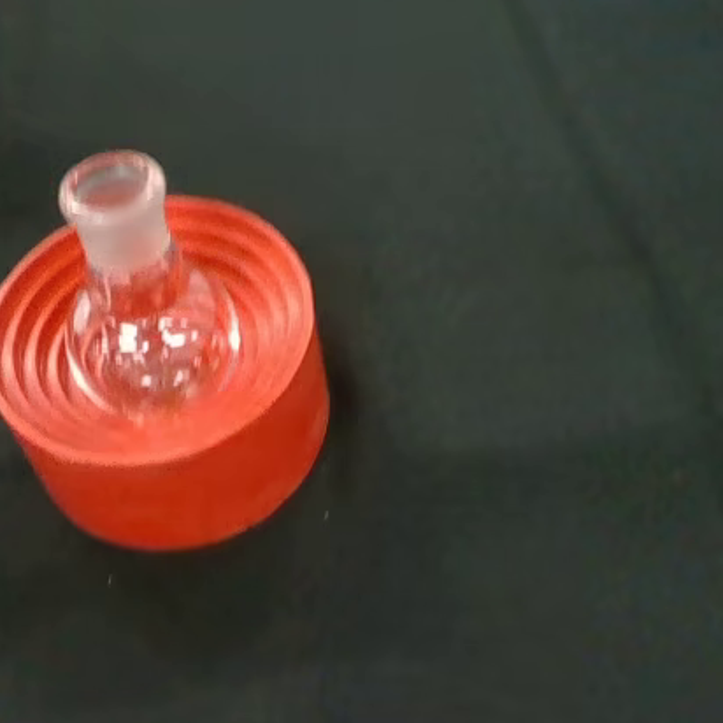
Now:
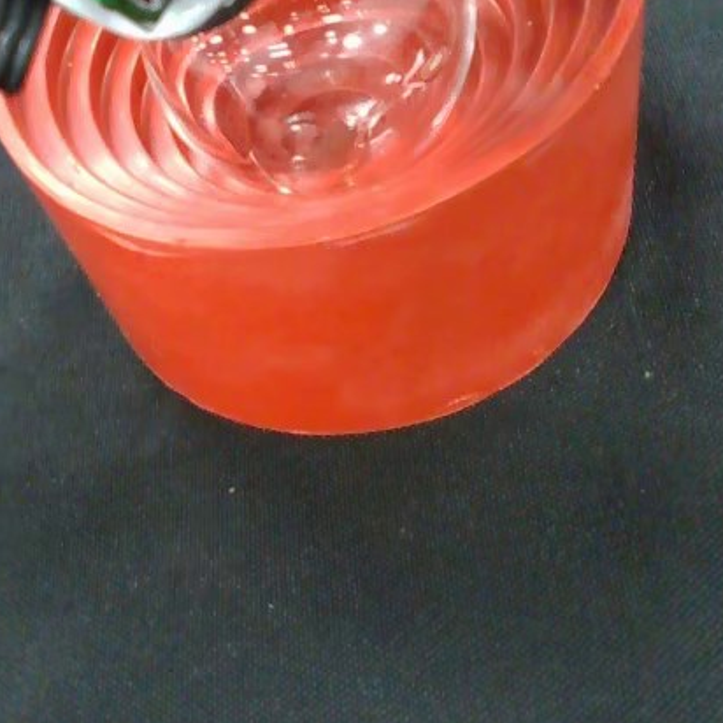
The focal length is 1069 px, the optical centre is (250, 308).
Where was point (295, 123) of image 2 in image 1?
[147, 385]
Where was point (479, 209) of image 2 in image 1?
[231, 443]
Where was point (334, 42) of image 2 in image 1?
[166, 341]
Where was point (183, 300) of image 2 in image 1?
[88, 483]
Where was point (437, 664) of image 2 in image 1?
[213, 667]
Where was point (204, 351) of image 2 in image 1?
[96, 506]
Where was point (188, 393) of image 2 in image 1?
[85, 526]
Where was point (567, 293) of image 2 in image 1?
[284, 474]
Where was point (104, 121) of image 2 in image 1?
[44, 379]
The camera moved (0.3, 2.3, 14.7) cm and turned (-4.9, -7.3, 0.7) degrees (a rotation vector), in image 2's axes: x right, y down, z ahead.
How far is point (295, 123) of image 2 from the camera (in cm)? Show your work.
Same point in image 1: (147, 385)
Lens distortion: small
Corrected for the turn = (147, 385) rotated by (4.9, 7.3, -0.7) degrees = (284, 294)
Shift in y = 294 - 123 = 171 px
Pixels from centre = 294 - 308 = -14 px
Depth = (focal length * move down - pixels from centre * move ahead) / shift = (1069 * 2.3 - (-14) * 14.7) / 171 = (2458.7 - (-205.8)) / 171 = 2664.5 / 171 = 15.6 cm
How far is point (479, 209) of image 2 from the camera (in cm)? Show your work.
Same point in image 1: (231, 443)
Lens distortion: small
Corrected for the turn = (231, 443) rotated by (4.9, 7.3, -0.7) degrees = (368, 351)
Shift in y = 351 - 209 = 142 px
Pixels from centre = 351 - 308 = 43 px
Depth = (focal length * move down - pixels from centre * move ahead) / shift = (1069 * 2.3 - 43 * 14.7) / 142 = (2458.7 - 632.1) / 142 = 1826.6 / 142 = 12.9 cm
